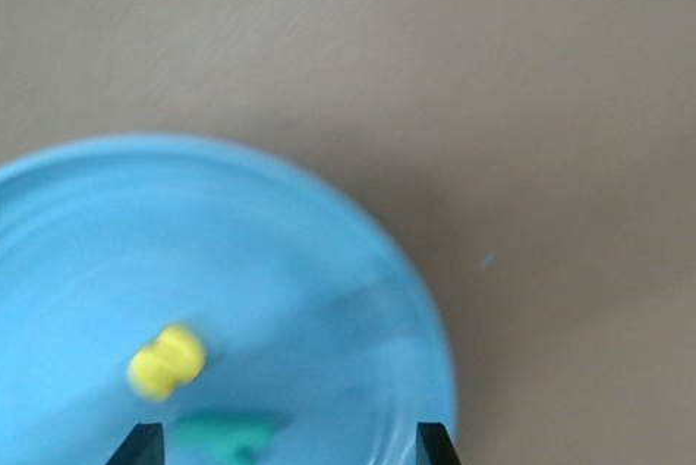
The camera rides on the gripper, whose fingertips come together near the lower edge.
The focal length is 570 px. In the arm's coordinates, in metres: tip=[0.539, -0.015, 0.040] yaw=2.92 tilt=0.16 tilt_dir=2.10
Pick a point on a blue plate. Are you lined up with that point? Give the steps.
Blue plate: pixel (3, 319)
Going straight down, the gripper lands at: (284, 383)
Error right in the image ≈ -0.092 m
Error up in the image ≈ 0.028 m
Image right, in the arm's axes = (cos(yaw), sin(yaw)) = (cos(2.92), sin(2.92)) = (-0.976, 0.220)
Image up, in the arm's axes = (-sin(yaw), cos(yaw)) = (-0.220, -0.976)
Move = error right * image right + error up * image up = -0.092 * (-0.976, 0.220) + 0.028 * (-0.220, -0.976) = (0.084, -0.048) m
New position = tip + move = (0.539, -0.015) + (0.084, -0.048) = (0.623, -0.063) m
Length of the move = sqrt(0.084^2 + (-0.048)^2) = 0.097 m
Lined up (within 0.02 m)? 0.097 >= 0.02, so no
